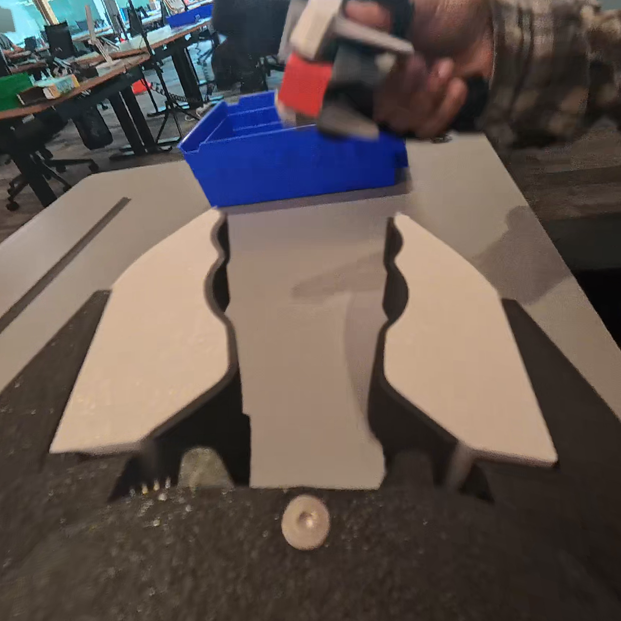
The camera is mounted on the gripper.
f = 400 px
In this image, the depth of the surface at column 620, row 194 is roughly 62.5 inches.
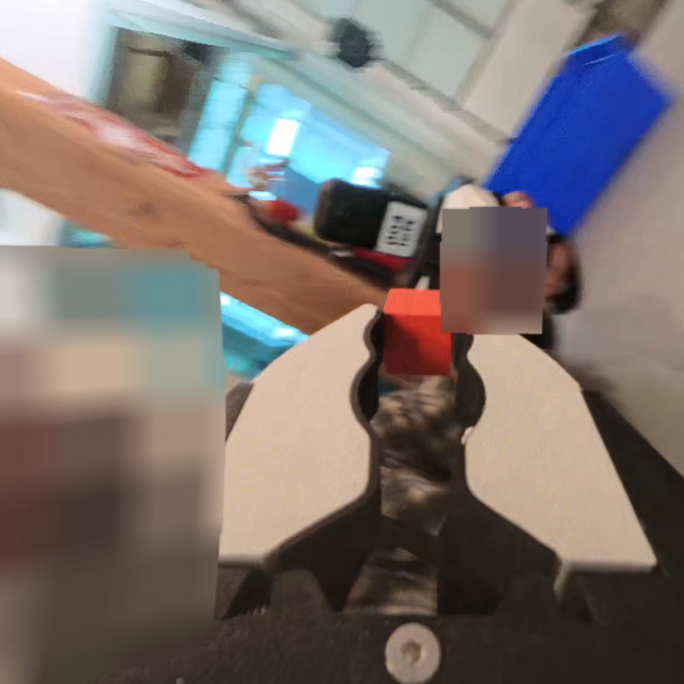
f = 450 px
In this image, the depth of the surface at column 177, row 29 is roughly 105.5 inches.
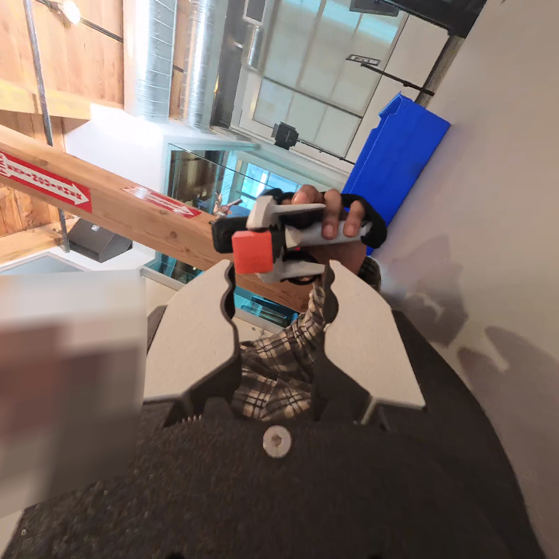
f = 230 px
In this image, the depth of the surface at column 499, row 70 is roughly 12.5 inches.
